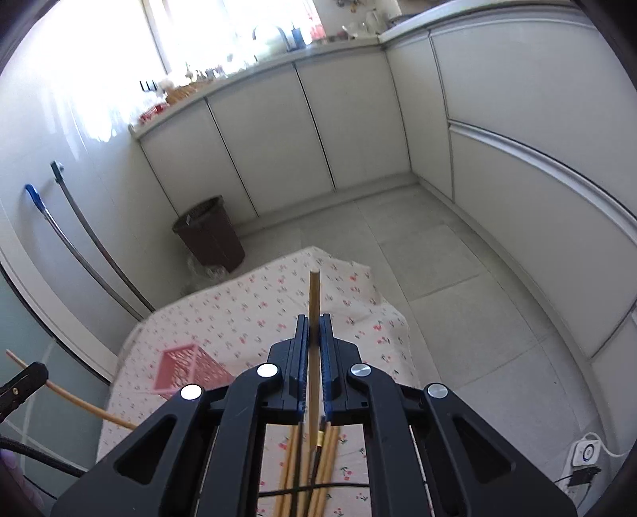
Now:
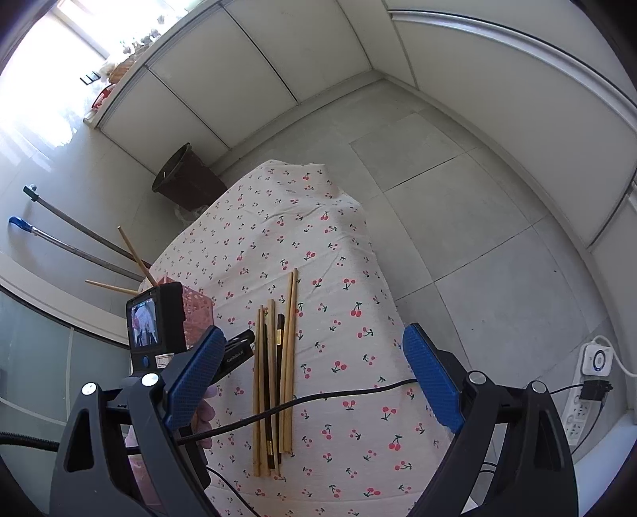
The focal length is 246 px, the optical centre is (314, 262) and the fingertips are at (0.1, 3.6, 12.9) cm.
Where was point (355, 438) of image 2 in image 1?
out of view
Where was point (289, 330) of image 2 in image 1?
[332, 432]
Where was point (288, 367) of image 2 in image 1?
[327, 466]
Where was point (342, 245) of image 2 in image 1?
[394, 359]
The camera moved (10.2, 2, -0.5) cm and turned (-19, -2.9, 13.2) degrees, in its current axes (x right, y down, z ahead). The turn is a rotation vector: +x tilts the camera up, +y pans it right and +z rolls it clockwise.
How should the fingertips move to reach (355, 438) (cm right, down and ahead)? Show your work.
Match in image 1: out of view, so can't triangulate
Depth ~ 20.3 cm
Right of the camera ~ 4.2 cm
Down from the camera ~ 18.1 cm
From the fingertips = (right, down, depth) - fingertips = (4.2, 18.1, 20.3) - (0.1, 3.6, 12.9) = (4.1, 14.5, 7.4) cm
Between the fingers? no
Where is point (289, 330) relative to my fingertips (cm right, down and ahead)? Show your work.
Match in image 1: (332, 432)
Lens distortion: too large to triangulate
Depth ~ 29.3 cm
Right of the camera ~ -3.0 cm
Down from the camera ~ 8.3 cm
From the fingertips = (right, down, depth) - fingertips = (-3.0, 8.3, 29.3) - (0.1, 3.6, 12.9) = (-3.1, 4.7, 16.4) cm
Between the fingers? no
